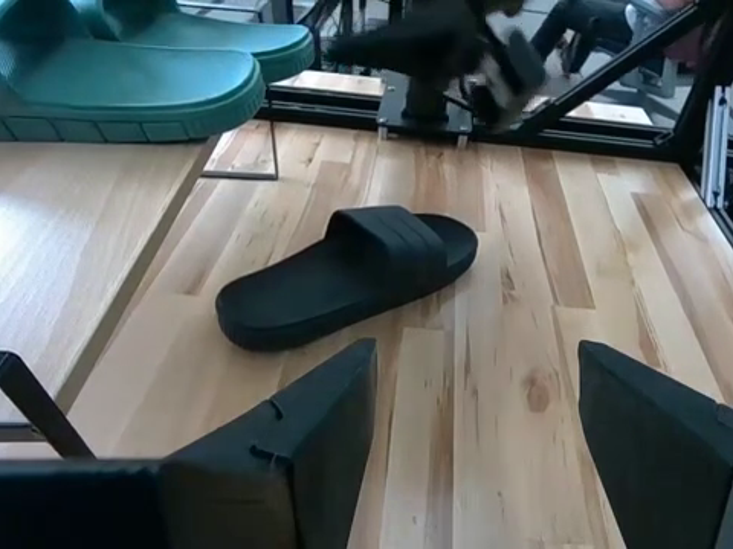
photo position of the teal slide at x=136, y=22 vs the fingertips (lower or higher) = higher
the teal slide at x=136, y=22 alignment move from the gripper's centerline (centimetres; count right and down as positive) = [-25, -11]
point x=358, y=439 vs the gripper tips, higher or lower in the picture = lower
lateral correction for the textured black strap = left
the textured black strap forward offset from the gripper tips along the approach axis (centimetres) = 31
